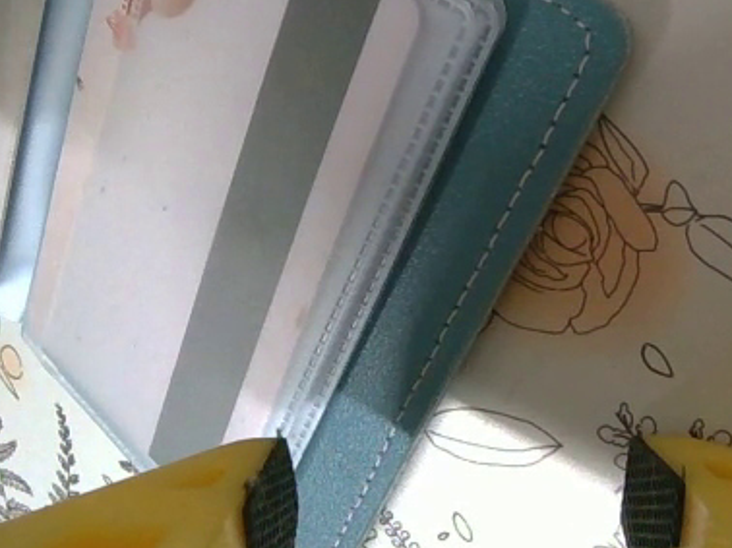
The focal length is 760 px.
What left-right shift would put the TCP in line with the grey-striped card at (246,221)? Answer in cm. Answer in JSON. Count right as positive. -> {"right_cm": -2.9}
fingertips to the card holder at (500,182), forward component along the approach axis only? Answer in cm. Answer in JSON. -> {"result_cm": 1.2}
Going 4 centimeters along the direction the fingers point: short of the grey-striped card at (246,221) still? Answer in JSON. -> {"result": false}
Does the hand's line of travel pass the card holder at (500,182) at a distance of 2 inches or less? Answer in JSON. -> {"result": true}
